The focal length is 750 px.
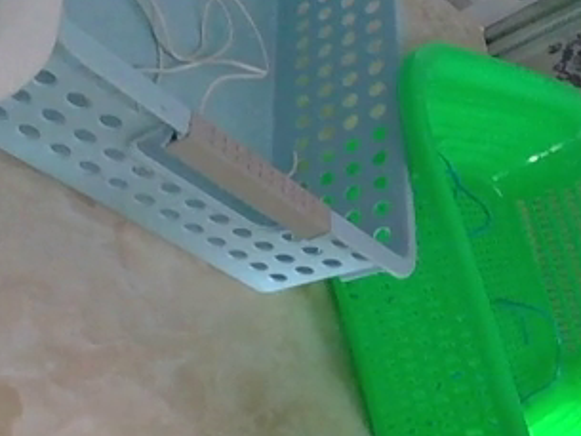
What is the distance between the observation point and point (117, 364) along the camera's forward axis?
0.979 ft

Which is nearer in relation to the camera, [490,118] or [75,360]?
[75,360]

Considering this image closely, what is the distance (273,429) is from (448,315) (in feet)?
0.329

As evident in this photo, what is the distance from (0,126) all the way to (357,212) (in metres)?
0.180

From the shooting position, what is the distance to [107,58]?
22.8cm

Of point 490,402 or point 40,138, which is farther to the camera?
point 490,402

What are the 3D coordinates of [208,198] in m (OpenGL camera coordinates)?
(-0.033, 0.008, -0.302)

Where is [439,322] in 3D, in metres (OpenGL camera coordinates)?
(0.071, -0.051, -0.380)

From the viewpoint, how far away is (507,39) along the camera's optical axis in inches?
34.87

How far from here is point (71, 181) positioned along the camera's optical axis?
300 mm

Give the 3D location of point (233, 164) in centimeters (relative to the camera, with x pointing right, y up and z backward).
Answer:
(-2.0, 1.8, -26.3)

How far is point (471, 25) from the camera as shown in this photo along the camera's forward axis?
82.4 cm

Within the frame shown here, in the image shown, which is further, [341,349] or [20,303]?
[341,349]

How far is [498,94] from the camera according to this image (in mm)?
504

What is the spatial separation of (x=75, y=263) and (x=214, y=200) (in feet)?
0.204

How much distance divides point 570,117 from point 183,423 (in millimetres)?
432

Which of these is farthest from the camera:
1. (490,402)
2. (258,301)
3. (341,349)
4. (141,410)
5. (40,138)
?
(341,349)

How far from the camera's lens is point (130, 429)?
293 mm

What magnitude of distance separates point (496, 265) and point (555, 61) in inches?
13.14

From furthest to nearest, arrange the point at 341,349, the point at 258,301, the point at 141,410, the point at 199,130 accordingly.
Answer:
the point at 341,349
the point at 258,301
the point at 141,410
the point at 199,130

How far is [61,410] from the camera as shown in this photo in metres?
0.269

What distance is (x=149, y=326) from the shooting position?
32.0cm

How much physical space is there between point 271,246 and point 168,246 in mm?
48
